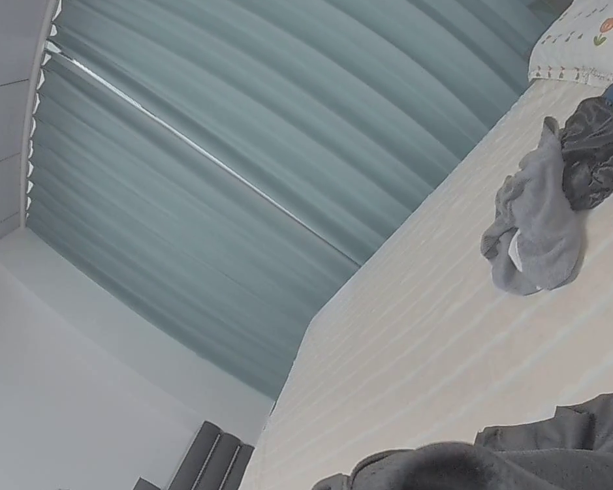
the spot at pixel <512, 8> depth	1.2 meters
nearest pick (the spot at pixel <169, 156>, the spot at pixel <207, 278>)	The spot at pixel <169, 156>
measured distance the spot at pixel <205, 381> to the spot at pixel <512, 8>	3.1 meters
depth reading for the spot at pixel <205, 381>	2.6 meters
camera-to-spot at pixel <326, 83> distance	1.6 meters
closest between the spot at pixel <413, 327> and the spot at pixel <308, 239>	The spot at pixel <413, 327>
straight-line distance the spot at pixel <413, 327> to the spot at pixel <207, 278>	1.9 meters
